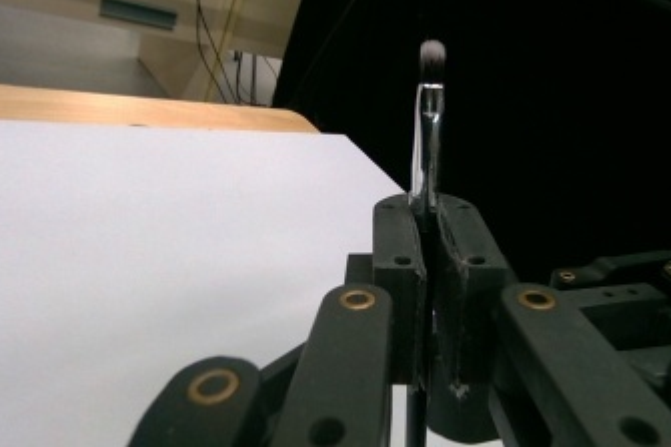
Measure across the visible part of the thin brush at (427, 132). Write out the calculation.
Actual span ≈ 4.1 cm
Edges: (421, 229), (434, 41)
Span in the image = √((434 - 421)² + (229 - 41)²) = 188 px
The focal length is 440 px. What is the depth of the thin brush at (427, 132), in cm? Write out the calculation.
Distance = focal length × actual span / span in the image = 440 × 4.1 / 188 = 9.6 cm
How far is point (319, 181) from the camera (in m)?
0.466
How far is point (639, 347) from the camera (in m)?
0.149
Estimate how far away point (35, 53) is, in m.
1.562
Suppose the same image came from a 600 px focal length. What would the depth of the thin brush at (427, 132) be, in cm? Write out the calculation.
Distance = focal length × actual span / span in the image = 600 × 4.1 / 188 = 13.1 cm
